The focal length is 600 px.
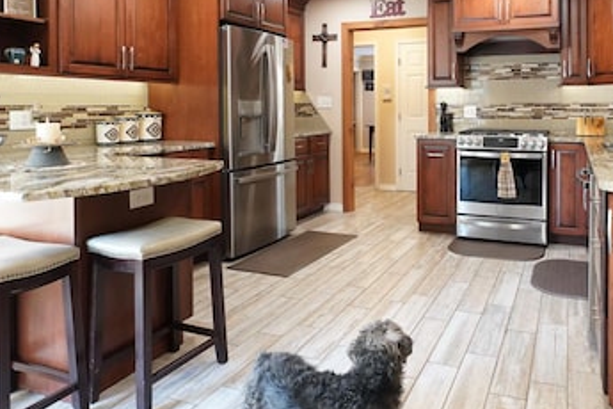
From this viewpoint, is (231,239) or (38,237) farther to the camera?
(231,239)

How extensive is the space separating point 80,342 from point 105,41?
2.45m

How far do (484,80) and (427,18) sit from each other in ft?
2.72

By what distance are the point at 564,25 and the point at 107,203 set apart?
4355 millimetres

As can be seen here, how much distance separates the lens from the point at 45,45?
12.5 ft

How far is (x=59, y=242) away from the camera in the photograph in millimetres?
2339

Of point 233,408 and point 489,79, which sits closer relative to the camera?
point 233,408

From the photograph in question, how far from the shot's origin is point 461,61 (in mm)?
5715

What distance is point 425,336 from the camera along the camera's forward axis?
2.99 meters

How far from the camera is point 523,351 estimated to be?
2771 mm

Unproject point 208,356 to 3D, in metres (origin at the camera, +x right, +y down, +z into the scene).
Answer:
(-0.45, 0.71, 2.82)

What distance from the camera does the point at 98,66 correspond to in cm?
405

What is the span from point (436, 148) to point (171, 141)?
2.32 m

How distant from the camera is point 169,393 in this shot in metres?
2.46

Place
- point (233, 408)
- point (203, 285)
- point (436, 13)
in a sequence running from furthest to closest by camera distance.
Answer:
point (436, 13) → point (203, 285) → point (233, 408)

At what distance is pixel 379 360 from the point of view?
5.18 ft

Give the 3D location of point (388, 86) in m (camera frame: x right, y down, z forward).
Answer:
(1.15, -1.64, 8.28)

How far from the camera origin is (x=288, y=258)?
4.69 m

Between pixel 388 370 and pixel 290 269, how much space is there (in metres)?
2.82

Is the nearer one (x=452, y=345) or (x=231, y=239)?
(x=452, y=345)

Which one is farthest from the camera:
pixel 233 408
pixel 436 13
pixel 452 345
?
pixel 436 13

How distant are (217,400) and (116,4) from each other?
2.89 metres

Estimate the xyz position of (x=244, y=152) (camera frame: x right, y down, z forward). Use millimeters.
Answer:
(-469, -404, 4710)
